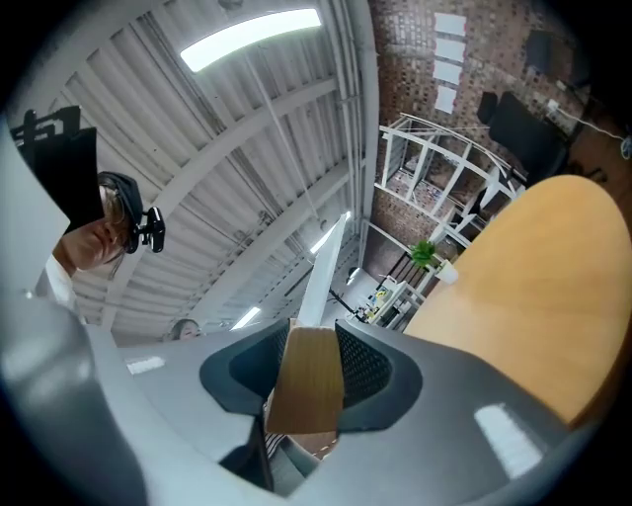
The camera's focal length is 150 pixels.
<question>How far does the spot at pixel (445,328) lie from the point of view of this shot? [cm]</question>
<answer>42.1 centimetres</answer>
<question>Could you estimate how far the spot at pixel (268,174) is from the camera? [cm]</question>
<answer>200.8 centimetres</answer>
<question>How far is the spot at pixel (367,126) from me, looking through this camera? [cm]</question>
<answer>206.4 centimetres</answer>
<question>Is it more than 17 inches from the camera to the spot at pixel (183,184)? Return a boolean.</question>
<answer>true</answer>
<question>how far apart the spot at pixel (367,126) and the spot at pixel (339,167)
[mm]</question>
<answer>957 millimetres</answer>
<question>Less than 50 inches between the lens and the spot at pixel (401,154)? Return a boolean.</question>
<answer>false</answer>
